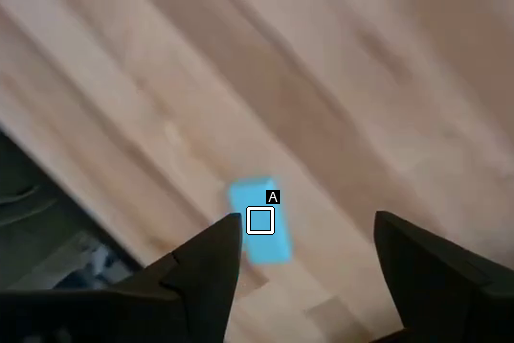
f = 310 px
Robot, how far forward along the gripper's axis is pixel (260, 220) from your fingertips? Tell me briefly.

9.8 centimeters ahead.

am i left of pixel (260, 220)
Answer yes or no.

No

